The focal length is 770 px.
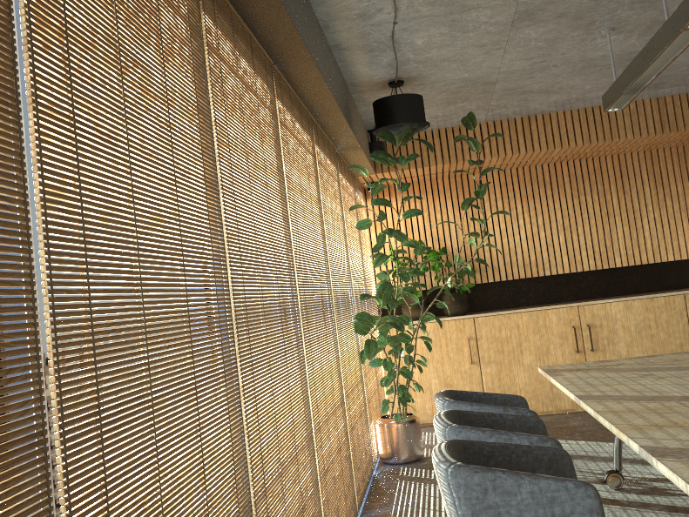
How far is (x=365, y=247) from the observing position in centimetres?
930

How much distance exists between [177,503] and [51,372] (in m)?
0.77

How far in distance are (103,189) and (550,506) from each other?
211cm

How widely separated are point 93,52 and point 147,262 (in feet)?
1.94

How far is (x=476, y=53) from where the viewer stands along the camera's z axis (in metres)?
6.25

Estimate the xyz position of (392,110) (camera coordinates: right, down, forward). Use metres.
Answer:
(0.41, -1.28, 6.61)

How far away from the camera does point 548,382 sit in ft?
30.5

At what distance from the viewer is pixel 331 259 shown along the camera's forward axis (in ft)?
20.2

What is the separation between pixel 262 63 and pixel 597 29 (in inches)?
121

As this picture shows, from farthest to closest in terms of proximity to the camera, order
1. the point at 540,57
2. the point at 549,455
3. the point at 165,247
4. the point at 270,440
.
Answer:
1. the point at 540,57
2. the point at 549,455
3. the point at 270,440
4. the point at 165,247

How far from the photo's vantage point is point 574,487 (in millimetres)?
3015

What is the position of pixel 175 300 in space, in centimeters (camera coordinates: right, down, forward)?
(-52, 13, 238)

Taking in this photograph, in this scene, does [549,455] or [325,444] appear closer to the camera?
[549,455]

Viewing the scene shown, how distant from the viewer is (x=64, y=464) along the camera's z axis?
1595 millimetres

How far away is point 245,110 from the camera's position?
3667 mm

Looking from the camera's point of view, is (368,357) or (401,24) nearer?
(401,24)

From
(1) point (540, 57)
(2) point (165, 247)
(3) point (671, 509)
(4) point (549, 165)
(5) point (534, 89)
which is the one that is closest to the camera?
(2) point (165, 247)

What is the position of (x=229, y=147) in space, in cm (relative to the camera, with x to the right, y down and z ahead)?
(-49, -47, 327)

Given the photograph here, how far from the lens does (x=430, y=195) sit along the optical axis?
1015 cm

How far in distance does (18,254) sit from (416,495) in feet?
17.3

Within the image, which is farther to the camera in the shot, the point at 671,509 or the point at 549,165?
the point at 549,165

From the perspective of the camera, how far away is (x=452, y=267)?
33.1ft

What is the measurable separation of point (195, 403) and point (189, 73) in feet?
3.93
